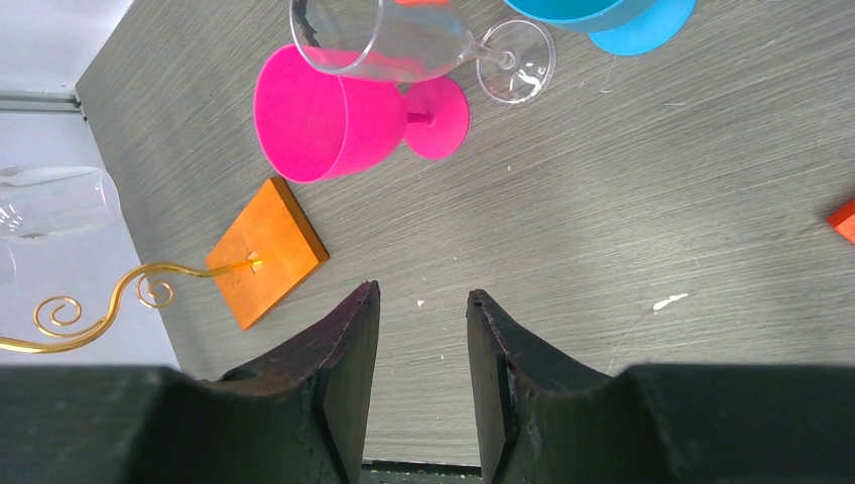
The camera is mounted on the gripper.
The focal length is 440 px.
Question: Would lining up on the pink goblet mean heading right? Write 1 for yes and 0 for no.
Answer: 0

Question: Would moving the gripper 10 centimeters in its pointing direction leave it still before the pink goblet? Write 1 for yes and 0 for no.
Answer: 1

